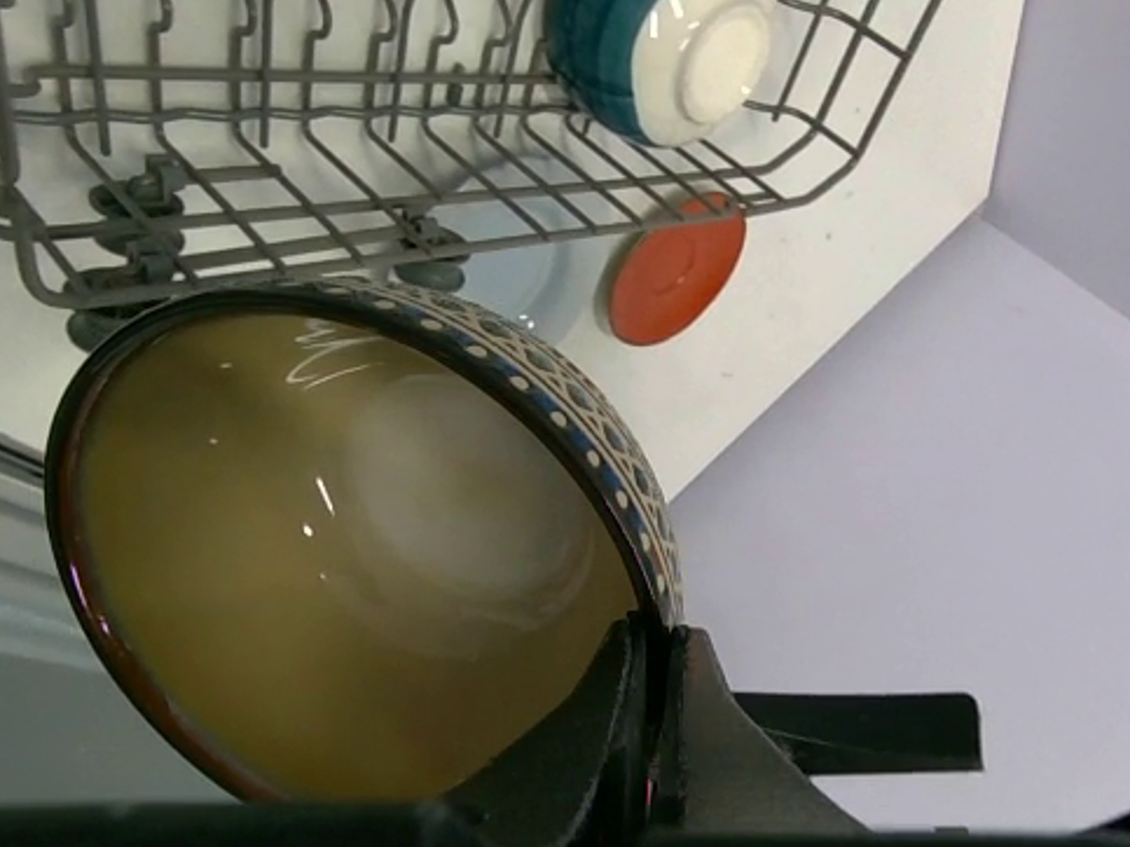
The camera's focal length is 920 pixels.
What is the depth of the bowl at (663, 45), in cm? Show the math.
True size ~ 10.4 cm
Edge pixels: (550, 54), (768, 54)
Size in the image = 768 - 550 = 218 px
Depth = focal length * true size / size in the image = 920 * 10.4 / 218 = 43.9 cm
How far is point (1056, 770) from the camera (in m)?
0.83
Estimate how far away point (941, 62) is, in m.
0.71
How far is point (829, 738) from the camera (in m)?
0.25
